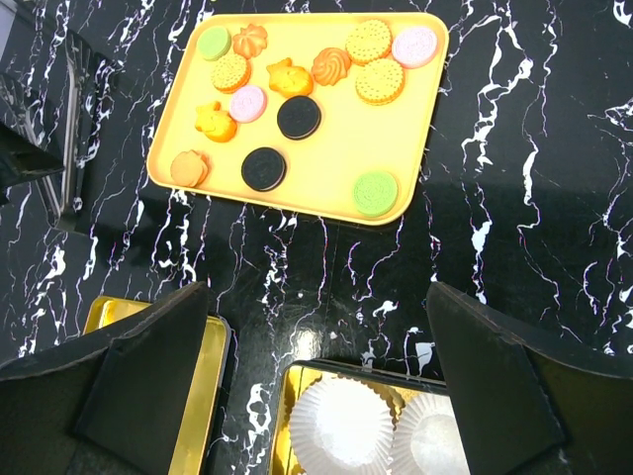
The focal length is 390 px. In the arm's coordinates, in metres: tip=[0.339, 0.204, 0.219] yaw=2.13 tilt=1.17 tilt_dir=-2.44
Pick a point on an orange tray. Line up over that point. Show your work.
Orange tray: pixel (326, 159)
Going straight down, the gripper lands at: (394, 325)
Gap right in the picture ~ -0.057 m
Gap up in the picture ~ 0.164 m
Picture right, in the arm's axes = (cos(yaw), sin(yaw)) = (cos(2.13), sin(2.13)) = (-0.531, 0.848)
Picture up, in the arm's axes = (-sin(yaw), cos(yaw)) = (-0.848, -0.531)
Move = gap right * picture right + gap up * picture up = -0.057 * (-0.531, 0.848) + 0.164 * (-0.848, -0.531) = (-0.109, -0.135) m
Goal = tip + move = (0.339, 0.204) + (-0.109, -0.135) = (0.230, 0.069) m
Distance to move = sqrt((-0.109)**2 + (-0.135)**2) = 0.174 m
Already lined up (within 0.02 m)? 0.174 >= 0.02, so no
